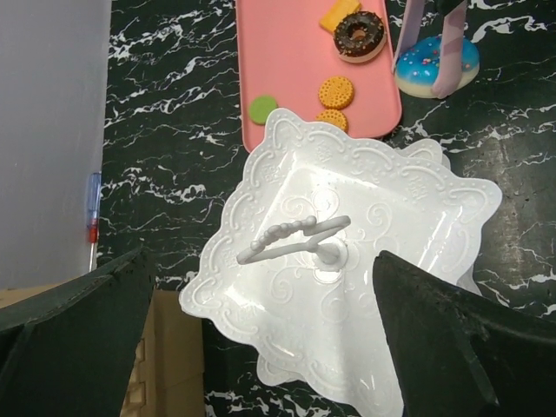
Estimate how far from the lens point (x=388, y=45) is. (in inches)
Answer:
It's about 20.1 in away.
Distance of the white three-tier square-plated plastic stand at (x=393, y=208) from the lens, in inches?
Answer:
Its depth is about 8.7 in.
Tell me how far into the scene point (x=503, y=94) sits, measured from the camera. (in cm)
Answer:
The depth is 46.0 cm.
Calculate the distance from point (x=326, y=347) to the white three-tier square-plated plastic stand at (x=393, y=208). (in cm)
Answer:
About 8.9 cm.
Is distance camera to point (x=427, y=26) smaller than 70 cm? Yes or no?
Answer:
yes
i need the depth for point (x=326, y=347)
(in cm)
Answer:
About 21.4 cm.
